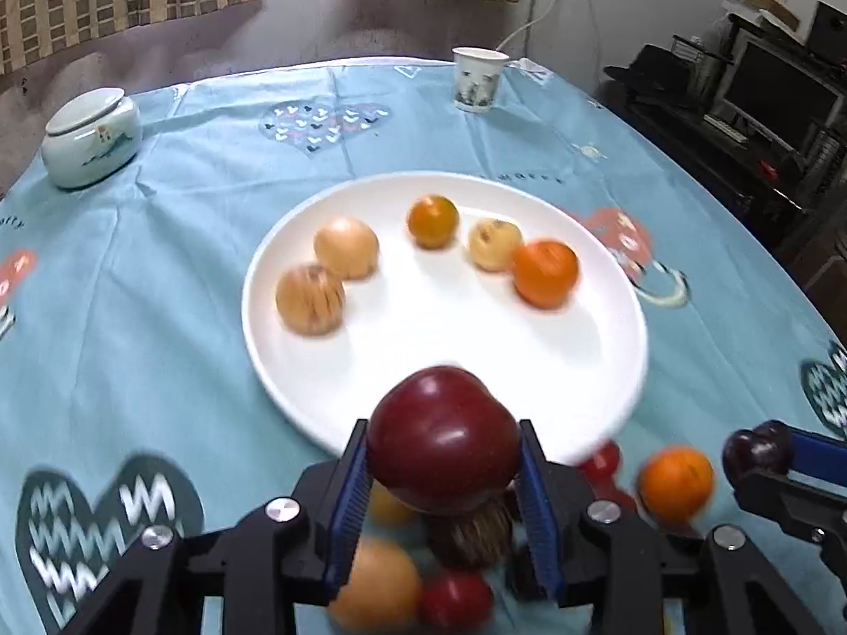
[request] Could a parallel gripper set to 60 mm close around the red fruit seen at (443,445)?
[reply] Yes.
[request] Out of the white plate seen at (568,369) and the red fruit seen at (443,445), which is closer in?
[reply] The red fruit.
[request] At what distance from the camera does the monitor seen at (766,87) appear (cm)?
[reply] About 98.9 cm.
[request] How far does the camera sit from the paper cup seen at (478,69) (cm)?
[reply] About 49.1 cm.
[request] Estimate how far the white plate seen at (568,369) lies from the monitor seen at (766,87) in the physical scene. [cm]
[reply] About 149.5 cm.
